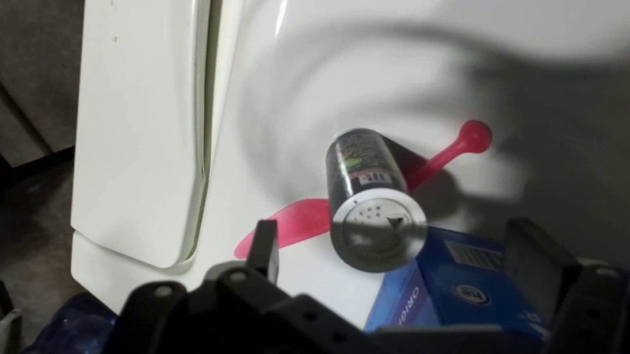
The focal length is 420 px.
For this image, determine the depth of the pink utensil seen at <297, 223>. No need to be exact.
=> Approx. 288 millimeters.
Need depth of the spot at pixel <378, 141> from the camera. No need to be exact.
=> Approx. 233 millimeters.
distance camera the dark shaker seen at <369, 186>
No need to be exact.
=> Approx. 170 millimeters.
